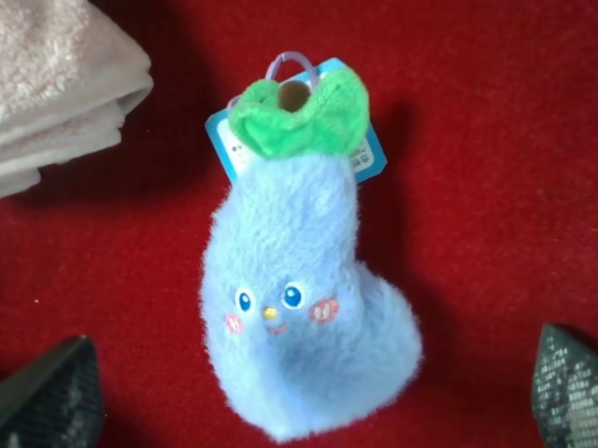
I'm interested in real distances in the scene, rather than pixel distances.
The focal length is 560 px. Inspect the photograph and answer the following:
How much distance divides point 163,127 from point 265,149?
0.064 meters

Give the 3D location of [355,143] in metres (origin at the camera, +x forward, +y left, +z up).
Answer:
(0.188, -0.019, 0.028)

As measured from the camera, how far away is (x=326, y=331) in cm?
17.9

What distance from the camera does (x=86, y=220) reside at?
0.238 m

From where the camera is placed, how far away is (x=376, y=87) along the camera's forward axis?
22.0cm

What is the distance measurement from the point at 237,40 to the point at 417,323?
13.5cm

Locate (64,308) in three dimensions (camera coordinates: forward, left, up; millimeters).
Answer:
(245, 101, -35)

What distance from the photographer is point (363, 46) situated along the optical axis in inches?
8.61

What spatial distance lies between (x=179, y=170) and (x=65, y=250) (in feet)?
0.200

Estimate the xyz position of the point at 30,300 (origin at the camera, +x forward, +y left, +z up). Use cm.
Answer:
(24.6, 11.6, -3.1)

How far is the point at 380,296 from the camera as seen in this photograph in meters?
0.193

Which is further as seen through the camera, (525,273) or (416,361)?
(525,273)

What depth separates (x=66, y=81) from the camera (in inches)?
6.47

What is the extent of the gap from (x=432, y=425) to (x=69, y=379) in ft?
0.587

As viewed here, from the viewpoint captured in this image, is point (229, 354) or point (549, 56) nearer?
point (229, 354)

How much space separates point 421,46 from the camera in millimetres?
217

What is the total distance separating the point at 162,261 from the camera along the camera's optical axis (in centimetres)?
23.8

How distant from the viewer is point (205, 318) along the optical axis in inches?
8.07

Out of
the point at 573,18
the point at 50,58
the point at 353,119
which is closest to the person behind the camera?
the point at 50,58

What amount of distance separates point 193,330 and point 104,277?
4.4 centimetres

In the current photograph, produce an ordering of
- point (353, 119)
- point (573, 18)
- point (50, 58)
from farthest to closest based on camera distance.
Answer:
1. point (573, 18)
2. point (353, 119)
3. point (50, 58)

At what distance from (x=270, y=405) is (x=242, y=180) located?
75mm
